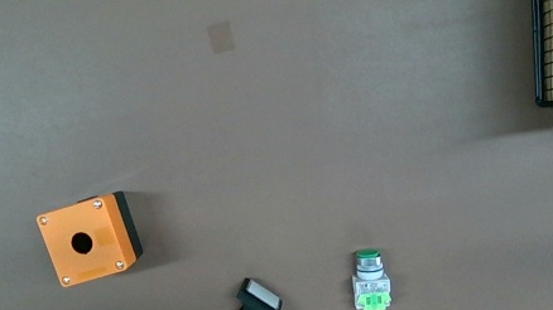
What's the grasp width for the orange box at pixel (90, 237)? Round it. Probably around 9 centimeters.
